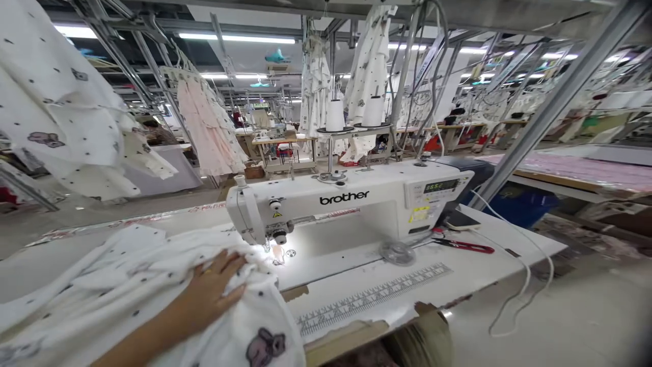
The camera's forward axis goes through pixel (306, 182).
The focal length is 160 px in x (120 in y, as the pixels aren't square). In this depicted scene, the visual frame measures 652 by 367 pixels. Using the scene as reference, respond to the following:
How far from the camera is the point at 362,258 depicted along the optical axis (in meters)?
0.332

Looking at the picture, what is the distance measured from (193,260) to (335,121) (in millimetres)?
572

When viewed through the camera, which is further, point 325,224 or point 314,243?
point 325,224

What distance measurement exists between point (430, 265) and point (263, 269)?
329mm

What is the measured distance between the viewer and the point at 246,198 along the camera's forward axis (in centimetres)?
19.8

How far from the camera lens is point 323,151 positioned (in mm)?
3007

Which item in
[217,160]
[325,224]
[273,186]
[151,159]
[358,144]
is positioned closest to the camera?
[273,186]

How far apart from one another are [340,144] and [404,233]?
261.1 centimetres

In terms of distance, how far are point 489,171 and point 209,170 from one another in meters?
2.142

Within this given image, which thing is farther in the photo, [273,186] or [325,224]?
[325,224]

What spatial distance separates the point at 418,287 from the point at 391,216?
160mm

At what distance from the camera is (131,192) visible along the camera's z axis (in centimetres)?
54.4

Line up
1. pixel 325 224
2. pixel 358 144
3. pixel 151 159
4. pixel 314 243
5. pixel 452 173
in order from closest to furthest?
pixel 452 173, pixel 314 243, pixel 325 224, pixel 151 159, pixel 358 144

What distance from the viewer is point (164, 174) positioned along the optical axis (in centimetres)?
65.4

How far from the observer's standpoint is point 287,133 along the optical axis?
2.166m

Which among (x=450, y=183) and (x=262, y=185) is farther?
(x=450, y=183)

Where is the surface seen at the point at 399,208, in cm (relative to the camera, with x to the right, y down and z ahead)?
(18.8, 6.9, 32.0)

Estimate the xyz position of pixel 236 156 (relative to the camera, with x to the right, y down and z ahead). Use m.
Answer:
(-0.844, -0.411, 1.910)

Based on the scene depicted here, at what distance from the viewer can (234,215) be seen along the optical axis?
233 millimetres

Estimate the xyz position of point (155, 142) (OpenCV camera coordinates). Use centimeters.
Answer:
(-363.8, -128.1, 382.3)

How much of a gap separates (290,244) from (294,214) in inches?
7.01

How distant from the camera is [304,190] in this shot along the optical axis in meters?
0.252

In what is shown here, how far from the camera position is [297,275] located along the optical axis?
307 mm
